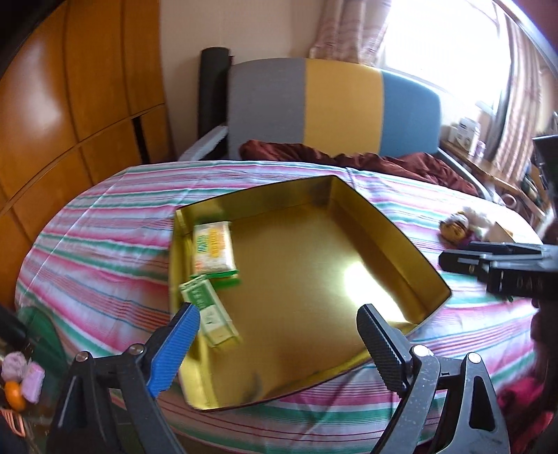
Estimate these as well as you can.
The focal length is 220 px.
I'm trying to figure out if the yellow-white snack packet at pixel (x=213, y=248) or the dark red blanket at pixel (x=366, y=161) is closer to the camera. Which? the yellow-white snack packet
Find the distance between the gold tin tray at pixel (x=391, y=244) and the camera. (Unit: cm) 27.0 centimetres
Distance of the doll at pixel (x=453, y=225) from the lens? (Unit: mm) 298 millimetres
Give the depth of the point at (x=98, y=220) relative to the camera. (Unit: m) 0.373 metres
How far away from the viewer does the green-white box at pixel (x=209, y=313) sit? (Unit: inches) 7.6 inches
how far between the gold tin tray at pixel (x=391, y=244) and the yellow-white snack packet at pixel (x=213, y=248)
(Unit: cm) 24.3 centimetres
